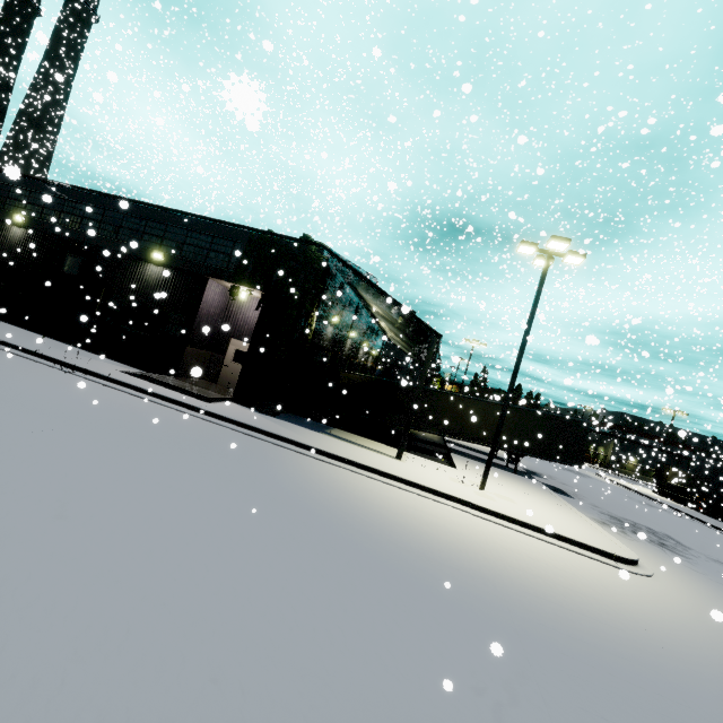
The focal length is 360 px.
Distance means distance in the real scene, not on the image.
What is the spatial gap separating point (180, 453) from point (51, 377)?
6948mm

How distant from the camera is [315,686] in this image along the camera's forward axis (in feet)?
11.6

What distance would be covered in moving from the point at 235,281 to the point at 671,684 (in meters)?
17.2

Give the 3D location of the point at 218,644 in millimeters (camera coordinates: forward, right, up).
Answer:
(3670, -1451, -2873)

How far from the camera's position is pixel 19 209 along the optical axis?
19812mm

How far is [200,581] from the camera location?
450 cm

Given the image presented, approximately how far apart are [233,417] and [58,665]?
33.6 ft

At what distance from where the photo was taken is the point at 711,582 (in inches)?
471

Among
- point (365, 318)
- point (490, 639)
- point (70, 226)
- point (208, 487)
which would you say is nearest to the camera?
point (490, 639)

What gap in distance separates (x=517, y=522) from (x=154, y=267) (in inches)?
748

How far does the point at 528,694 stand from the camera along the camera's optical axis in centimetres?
432

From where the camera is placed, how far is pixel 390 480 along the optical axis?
11.9 metres

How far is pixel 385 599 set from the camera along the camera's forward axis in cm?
533

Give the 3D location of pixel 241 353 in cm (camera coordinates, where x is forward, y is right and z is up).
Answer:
(1884, -627, 44)

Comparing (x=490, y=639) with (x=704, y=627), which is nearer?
(x=490, y=639)

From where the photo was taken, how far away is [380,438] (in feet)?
80.2

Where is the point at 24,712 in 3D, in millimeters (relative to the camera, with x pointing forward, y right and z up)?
(2602, -2427, -2524)

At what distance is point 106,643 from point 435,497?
961cm

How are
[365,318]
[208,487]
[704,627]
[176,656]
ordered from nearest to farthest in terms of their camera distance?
[176,656] < [208,487] < [704,627] < [365,318]

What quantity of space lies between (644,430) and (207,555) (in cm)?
8151

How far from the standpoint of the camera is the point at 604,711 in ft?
14.6

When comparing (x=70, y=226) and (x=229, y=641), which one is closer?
(x=229, y=641)

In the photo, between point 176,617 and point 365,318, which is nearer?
point 176,617
